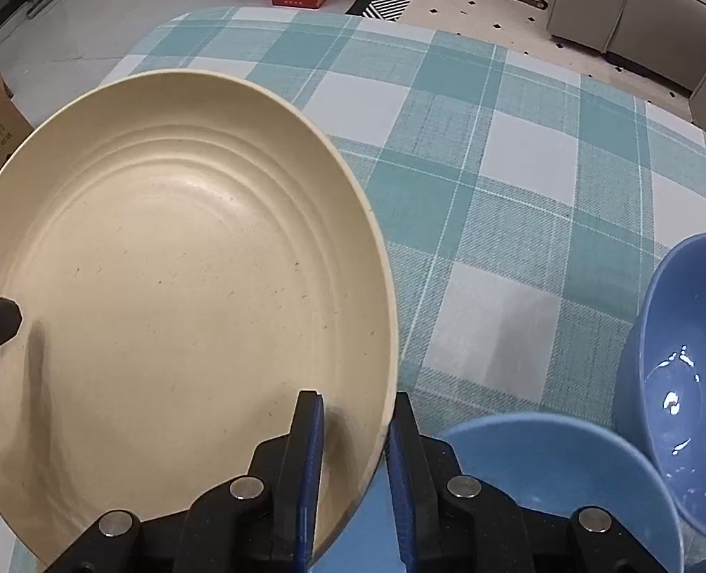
In the comparison between the spot at pixel (221, 125) and the spot at pixel (536, 388), the closer to the camera is the spot at pixel (221, 125).
Of the spot at pixel (219, 531) and the spot at pixel (250, 105), nearest the camera position is the spot at pixel (219, 531).
The scene depth at the spot at pixel (530, 345) is 9.9 inches.
The spot at pixel (154, 139) sits 6.2 inches from the camera.
The range from the camera to the spot at pixel (636, 287) is 10.3 inches.
Measured in 3D, the distance from the spot at pixel (219, 531) to the spot at pixel (154, 139) is 6.0 inches.
